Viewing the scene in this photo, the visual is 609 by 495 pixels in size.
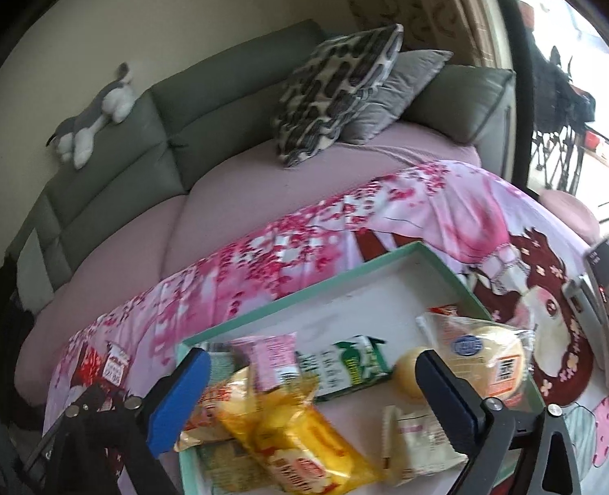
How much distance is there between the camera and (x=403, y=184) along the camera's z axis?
1.249 ft

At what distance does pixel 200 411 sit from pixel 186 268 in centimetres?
32.0

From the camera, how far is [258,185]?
0.533m

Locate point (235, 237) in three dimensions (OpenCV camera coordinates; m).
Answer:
(-0.122, -0.020, 0.435)

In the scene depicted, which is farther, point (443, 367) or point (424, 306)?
point (424, 306)

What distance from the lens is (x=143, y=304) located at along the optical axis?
0.379m

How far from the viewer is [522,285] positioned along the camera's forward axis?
0.186m

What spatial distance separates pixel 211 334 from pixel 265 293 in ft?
0.275

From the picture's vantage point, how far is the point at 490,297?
0.197 metres

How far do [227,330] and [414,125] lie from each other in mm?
621

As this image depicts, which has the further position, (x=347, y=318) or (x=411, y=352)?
(x=347, y=318)

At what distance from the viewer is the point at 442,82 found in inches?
18.63

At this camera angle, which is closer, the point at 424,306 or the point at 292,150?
the point at 424,306

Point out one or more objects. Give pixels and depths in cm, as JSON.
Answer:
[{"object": "shallow mint-green cardboard tray", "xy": [306, 295], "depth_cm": 25.7}, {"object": "yellow plastic-wrapped cake", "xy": [302, 446], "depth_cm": 10.8}, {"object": "green-and-white wrapper", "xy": [347, 369], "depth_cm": 17.5}]

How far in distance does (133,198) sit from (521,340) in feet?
3.758

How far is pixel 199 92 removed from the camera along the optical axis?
0.813 m

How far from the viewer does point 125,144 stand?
2.639ft

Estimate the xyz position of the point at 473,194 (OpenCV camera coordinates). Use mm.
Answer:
(254, -88, 313)
